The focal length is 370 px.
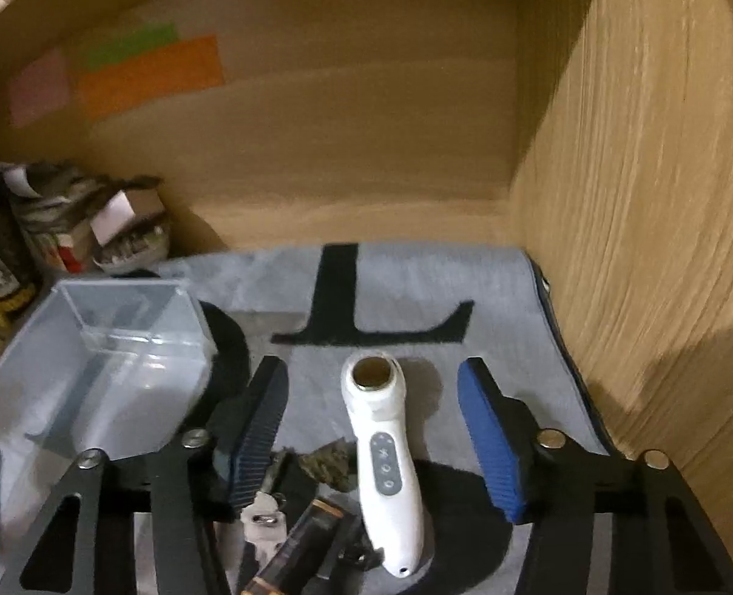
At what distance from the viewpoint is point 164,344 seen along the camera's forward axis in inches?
11.81

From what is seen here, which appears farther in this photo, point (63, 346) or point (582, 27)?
point (63, 346)

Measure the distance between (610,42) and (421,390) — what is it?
27.0 centimetres

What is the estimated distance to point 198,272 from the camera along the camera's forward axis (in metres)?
0.395

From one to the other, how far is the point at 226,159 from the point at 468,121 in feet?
0.917

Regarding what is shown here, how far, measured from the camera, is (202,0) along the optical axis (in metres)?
0.275

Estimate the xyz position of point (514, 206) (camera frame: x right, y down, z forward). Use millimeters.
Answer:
(164, -99, 384)

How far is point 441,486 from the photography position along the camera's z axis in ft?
0.664

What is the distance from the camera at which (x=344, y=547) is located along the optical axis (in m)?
0.165

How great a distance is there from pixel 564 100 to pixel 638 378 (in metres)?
0.210

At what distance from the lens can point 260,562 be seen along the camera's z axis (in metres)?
0.167

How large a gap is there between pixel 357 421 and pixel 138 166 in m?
0.413

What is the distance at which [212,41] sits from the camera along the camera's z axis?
0.308 m

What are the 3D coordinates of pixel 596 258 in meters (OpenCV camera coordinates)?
(0.158, -0.025, 0.222)

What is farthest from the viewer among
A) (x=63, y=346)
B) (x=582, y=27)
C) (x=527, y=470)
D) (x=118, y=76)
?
(x=118, y=76)

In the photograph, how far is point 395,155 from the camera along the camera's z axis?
39.0 cm

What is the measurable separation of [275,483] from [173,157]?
0.383 m

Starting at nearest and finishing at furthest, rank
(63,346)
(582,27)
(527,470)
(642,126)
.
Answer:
(527,470)
(642,126)
(582,27)
(63,346)

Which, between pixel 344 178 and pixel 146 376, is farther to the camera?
pixel 344 178

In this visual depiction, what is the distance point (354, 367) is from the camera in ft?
0.798

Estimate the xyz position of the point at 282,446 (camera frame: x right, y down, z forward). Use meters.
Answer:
(-0.056, 0.100, 0.234)

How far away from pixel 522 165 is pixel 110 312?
428mm

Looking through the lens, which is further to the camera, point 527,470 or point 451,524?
point 451,524
